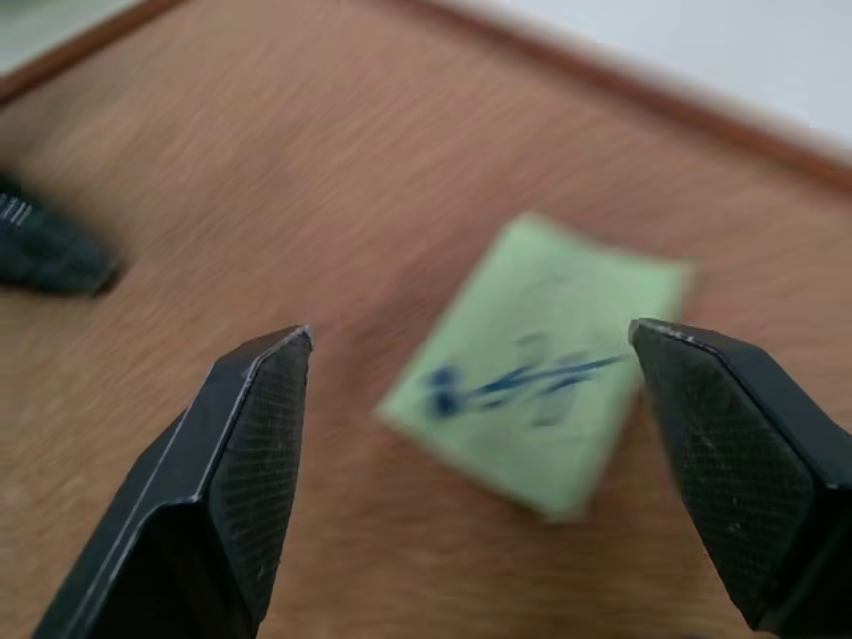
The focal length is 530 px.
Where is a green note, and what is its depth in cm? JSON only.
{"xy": [546, 386], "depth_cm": 13.0}
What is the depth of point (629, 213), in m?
0.157
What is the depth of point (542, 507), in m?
0.114
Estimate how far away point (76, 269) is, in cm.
15.6
